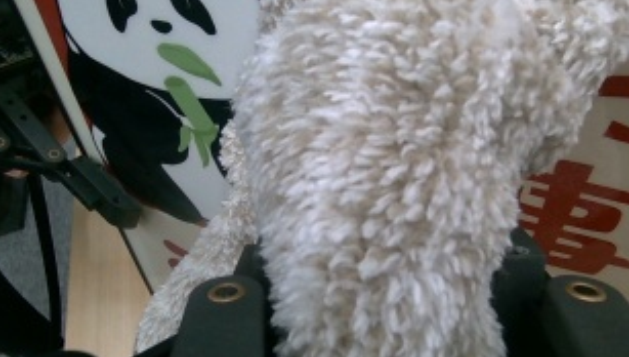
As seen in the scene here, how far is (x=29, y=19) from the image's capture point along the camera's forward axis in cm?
18.0

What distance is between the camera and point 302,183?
7.4 centimetres

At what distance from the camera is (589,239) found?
126 millimetres

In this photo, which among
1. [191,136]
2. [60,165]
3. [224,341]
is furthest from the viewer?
[60,165]

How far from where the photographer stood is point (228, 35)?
0.14m

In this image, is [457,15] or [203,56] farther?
[203,56]

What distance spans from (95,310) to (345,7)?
37.6 centimetres

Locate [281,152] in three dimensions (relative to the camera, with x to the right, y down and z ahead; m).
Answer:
(-0.005, -0.004, 0.077)

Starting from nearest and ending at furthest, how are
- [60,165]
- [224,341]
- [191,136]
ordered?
[224,341] → [191,136] → [60,165]

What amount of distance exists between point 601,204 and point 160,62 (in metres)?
0.15

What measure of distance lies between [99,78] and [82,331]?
26.5 cm

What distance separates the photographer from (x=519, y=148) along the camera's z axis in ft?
0.25

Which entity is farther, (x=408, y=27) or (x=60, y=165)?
(x=60, y=165)

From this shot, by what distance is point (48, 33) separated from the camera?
0.18 metres

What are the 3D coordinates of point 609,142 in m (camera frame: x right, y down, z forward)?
(0.074, -0.009, 0.107)

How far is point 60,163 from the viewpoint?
0.22 meters

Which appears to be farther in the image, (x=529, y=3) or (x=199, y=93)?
(x=199, y=93)

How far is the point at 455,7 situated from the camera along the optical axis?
0.07 metres

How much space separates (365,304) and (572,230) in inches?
3.64

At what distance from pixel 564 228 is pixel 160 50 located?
14.3cm

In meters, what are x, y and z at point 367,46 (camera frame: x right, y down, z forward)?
(0.009, -0.022, 0.075)

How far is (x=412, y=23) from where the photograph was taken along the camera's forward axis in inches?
2.90
